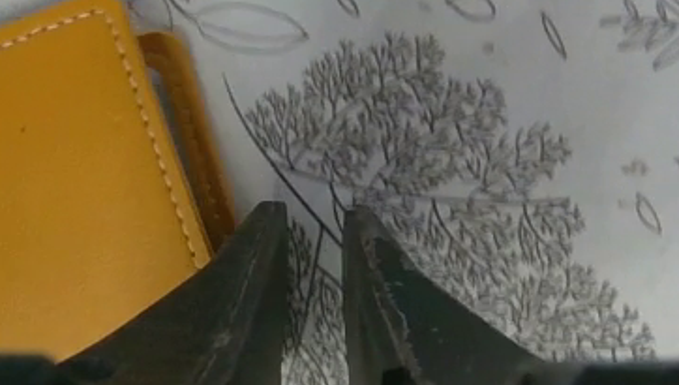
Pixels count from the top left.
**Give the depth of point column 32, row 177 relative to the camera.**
~13.8 centimeters.

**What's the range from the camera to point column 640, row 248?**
~15.0 centimeters.

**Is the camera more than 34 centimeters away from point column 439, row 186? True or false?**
False.

